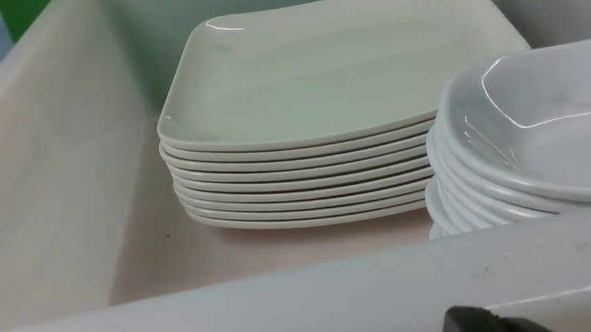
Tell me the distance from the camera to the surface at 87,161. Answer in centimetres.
40.4 cm, roughly.

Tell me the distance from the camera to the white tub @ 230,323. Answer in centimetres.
14.0 cm, roughly.

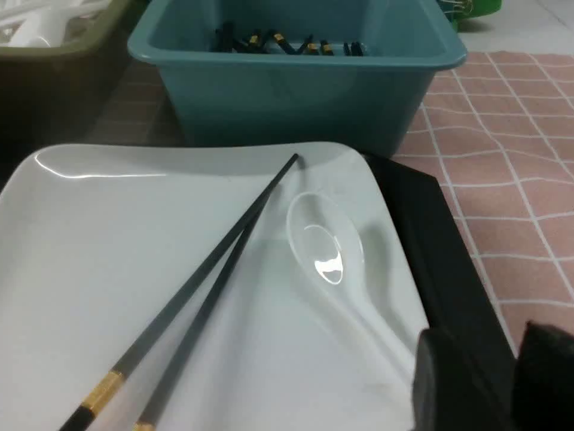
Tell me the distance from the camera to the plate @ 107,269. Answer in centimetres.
32.1 cm, roughly.

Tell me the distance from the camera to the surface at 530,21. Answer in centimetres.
68.2 cm, roughly.

